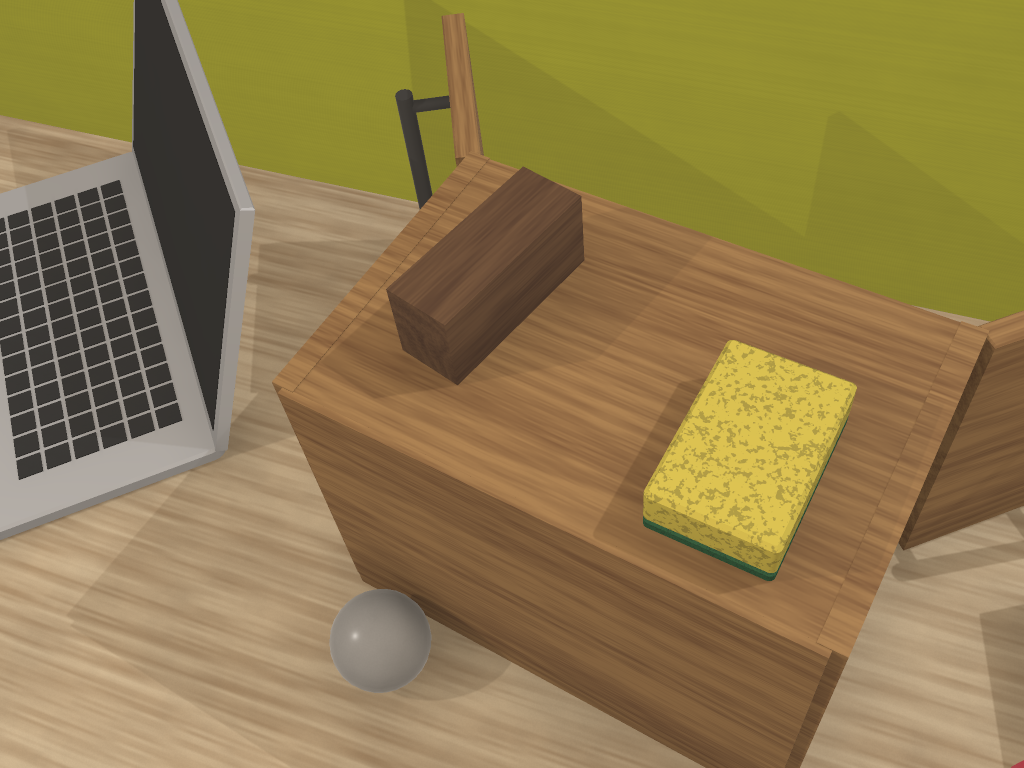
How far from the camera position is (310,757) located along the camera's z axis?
0.589 m

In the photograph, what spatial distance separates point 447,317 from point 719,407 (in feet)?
0.394

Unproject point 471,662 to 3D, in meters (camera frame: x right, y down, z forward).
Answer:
(-0.023, 0.161, 0.614)

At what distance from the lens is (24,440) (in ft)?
2.363

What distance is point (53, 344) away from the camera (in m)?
0.771

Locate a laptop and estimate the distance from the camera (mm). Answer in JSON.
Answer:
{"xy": [124, 298], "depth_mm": 792}

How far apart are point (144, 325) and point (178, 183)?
0.118 m

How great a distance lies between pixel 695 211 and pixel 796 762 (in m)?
0.623

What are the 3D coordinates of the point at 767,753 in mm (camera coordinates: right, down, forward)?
(121, 175, 503)

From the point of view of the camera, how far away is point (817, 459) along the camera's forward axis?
0.415 meters

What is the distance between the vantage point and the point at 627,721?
58.0cm

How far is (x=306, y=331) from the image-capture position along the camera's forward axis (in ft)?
2.537

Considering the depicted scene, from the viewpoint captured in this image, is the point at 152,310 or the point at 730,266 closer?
the point at 730,266

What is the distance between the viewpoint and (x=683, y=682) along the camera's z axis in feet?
1.614

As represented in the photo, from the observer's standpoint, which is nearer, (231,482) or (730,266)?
(730,266)

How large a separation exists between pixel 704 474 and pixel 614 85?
598 mm

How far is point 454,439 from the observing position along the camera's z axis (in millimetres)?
468

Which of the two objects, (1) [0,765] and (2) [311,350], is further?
(1) [0,765]

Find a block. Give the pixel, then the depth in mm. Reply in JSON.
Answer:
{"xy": [488, 274], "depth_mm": 465}
